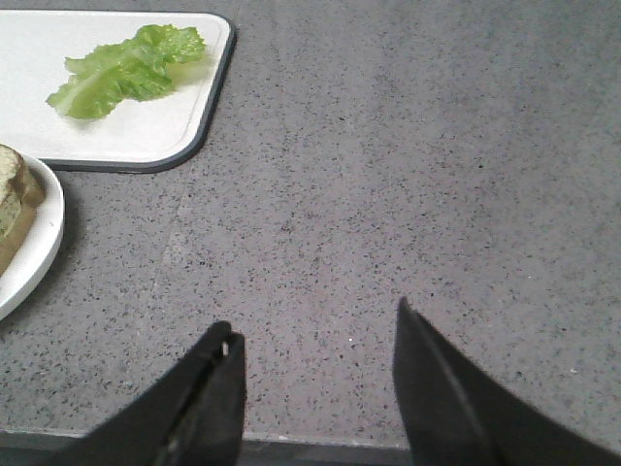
What's the gripper-frame vertical offset between the gripper's line and the lettuce? Use cm. A rough figure will do. Answer in a sentence. Answer: Seen from the wrist camera, the lettuce sits off the gripper axis vertically, at 5 cm up.
Determine whether the slice is within 58 cm of the end-effector fingertips. Answer: Yep.
How far to the left or right of where the gripper is pointing is the lettuce? Use cm. A rough figure will do. Answer in a sentence. Answer: The side-to-side move that centers the gripper on the lettuce is 17 cm left.
If the hand keeps moving straight where it points, how far until the fingertips are level with the lettuce? Use cm. A rough figure will do. Answer in a sentence. Answer: Measured along the approach axis, the fingertips are short of the lettuce by 37 cm.
how far is the hand from the plate located at [33, 257] at the finger tips
Use cm. A rough figure will do. Answer in a sentence. Answer: The plate located at [33, 257] sits 29 cm from the gripper's fingertips.
